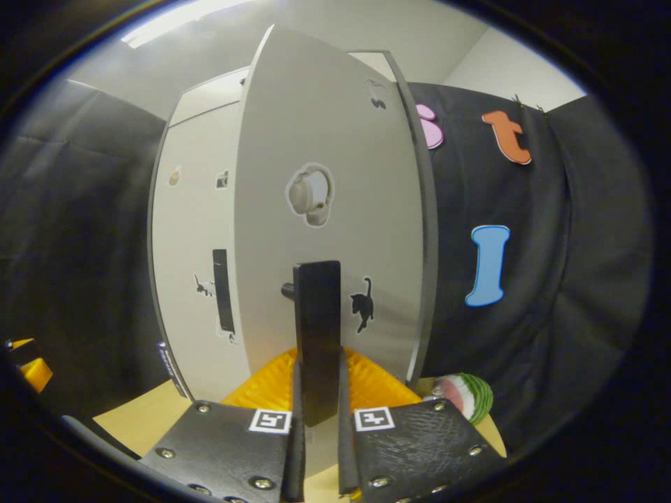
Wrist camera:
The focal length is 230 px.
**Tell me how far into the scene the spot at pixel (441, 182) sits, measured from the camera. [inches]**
Approximately 25.7 inches.

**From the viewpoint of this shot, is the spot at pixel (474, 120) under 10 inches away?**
no

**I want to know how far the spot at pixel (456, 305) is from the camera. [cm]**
67.9 centimeters from the camera.

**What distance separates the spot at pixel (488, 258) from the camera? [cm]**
The spot at pixel (488, 258) sits about 63.7 centimeters away.

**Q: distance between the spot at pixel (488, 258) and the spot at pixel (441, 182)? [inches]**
They're about 13.0 inches apart.

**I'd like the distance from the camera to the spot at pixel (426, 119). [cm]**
I'd estimate 64.2 centimeters.

